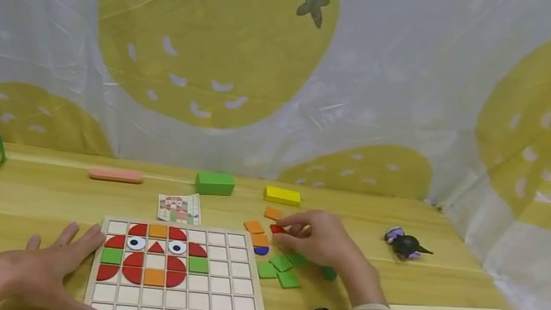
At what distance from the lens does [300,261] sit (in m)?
0.602

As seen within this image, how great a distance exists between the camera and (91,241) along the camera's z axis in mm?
500

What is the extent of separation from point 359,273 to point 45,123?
529 mm

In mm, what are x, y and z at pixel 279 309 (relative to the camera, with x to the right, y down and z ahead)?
(6, 220, 517)

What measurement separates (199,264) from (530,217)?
1.650 ft

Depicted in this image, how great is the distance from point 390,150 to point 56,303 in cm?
58.1

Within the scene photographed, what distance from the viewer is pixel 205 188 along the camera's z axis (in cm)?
65.6

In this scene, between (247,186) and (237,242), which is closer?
(237,242)

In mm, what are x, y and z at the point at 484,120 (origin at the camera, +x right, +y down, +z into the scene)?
(321, -58, 734)

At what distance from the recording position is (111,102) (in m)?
0.607

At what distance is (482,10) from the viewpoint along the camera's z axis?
0.605 m

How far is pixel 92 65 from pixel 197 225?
0.307 m

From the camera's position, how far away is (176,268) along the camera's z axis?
1.676 ft

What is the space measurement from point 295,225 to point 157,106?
0.304m

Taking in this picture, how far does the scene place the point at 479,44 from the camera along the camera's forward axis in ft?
2.105

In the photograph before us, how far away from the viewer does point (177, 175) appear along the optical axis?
26.90 inches

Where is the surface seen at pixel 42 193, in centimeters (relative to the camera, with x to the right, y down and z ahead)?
(-34.7, 6.3, 54.6)

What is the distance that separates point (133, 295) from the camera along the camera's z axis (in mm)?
457

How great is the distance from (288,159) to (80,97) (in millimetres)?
371
